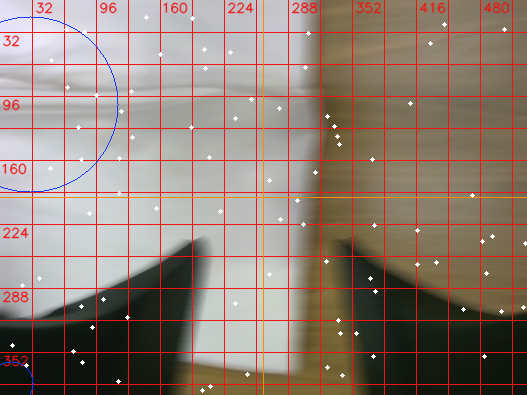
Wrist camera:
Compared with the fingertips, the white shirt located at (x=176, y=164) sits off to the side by 0.058 meters to the left.
